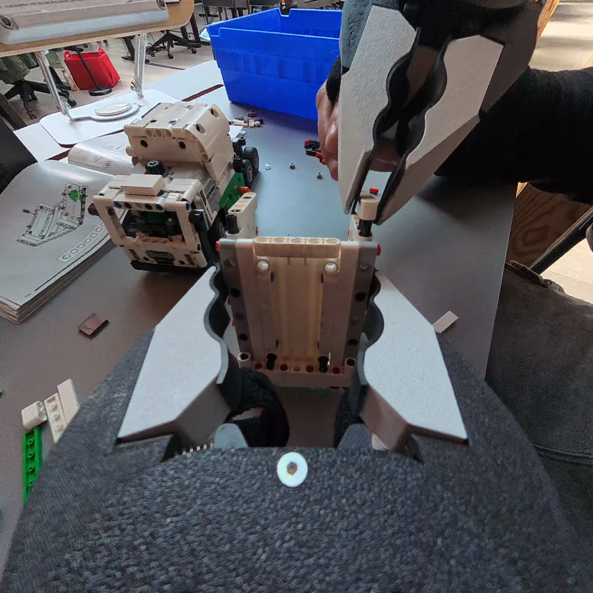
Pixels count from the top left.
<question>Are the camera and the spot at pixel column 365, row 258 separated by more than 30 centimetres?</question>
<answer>No</answer>
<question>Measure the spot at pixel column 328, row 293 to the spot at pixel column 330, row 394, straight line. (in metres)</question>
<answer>Around 0.081 metres.</answer>
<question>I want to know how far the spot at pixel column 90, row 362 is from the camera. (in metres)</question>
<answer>Roughly 0.185 metres from the viewpoint.</answer>
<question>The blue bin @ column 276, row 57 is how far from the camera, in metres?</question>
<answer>Looks like 0.382 metres.</answer>
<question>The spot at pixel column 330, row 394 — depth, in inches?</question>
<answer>I'd say 6.5 inches.</answer>
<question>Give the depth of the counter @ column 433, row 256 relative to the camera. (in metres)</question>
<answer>Roughly 0.236 metres from the viewpoint.</answer>
